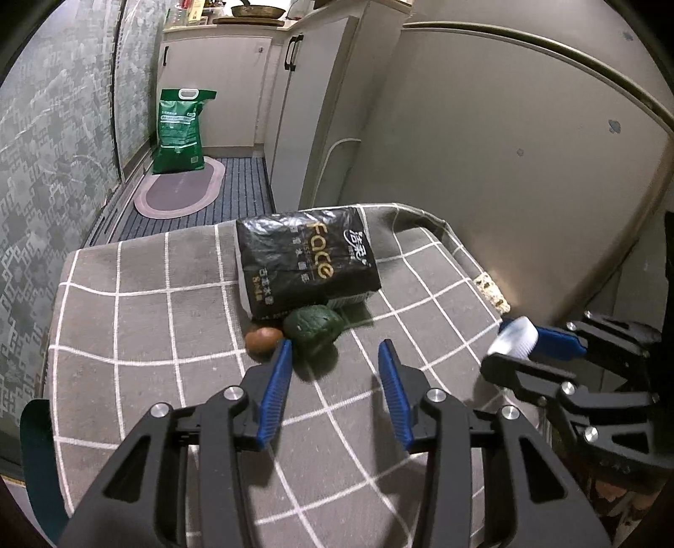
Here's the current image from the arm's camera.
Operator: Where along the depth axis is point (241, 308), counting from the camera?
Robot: 13.6 centimetres
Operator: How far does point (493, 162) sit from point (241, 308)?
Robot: 23.4 centimetres
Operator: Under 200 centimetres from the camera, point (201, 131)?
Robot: yep
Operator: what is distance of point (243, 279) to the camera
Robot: 12.2 centimetres
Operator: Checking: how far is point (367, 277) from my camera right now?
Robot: 14.0 centimetres
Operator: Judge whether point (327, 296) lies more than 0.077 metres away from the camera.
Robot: yep
